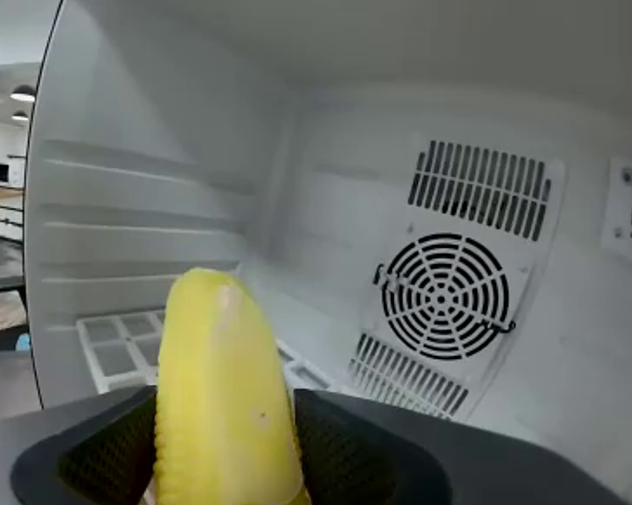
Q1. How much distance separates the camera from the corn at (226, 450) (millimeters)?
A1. about 69 mm

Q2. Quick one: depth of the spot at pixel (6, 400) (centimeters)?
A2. about 16.7 cm

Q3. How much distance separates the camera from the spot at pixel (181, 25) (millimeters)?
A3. about 129 mm

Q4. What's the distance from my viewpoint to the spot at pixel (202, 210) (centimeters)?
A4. about 20.9 cm

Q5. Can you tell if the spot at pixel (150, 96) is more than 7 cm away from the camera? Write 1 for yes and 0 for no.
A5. 1

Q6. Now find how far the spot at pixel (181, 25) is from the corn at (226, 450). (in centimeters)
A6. about 23.5 cm

